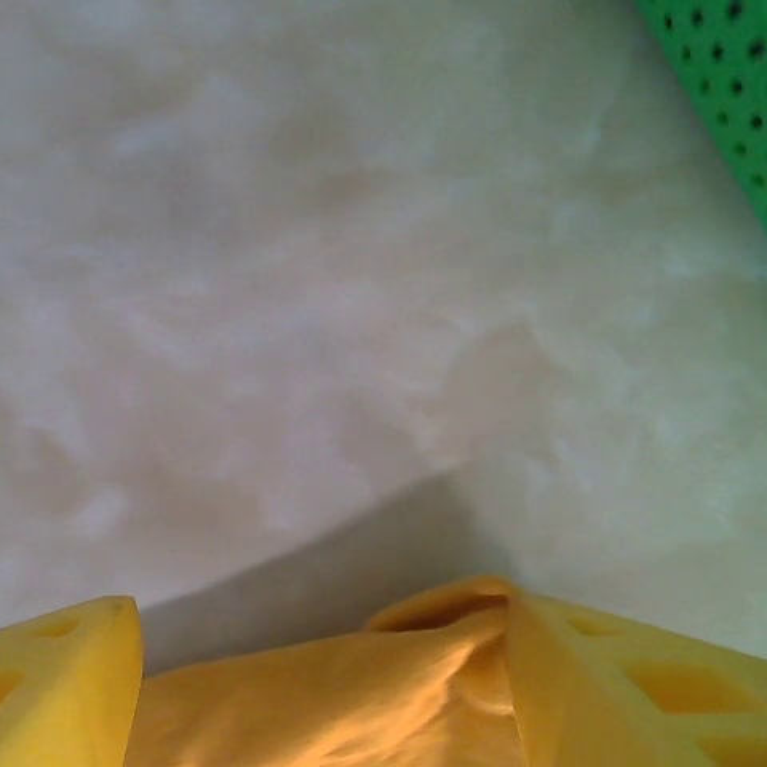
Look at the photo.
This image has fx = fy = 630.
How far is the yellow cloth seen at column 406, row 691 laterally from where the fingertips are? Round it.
That's 2 cm right.

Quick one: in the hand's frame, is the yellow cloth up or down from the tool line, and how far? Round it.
4 cm down relative to the gripper axis.

